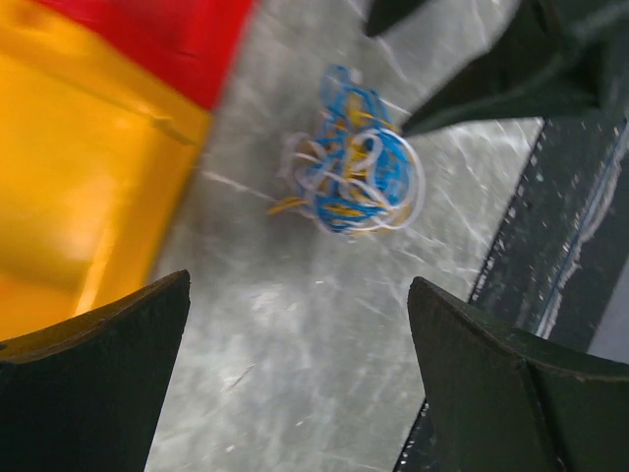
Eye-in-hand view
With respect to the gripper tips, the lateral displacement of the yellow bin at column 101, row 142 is 10 centimeters left.
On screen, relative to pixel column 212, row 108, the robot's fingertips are lower.
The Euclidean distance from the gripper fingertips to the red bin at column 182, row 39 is 11 centimeters.
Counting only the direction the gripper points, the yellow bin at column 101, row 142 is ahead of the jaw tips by 8 centimeters.
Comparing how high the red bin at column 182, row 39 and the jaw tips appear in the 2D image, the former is higher.
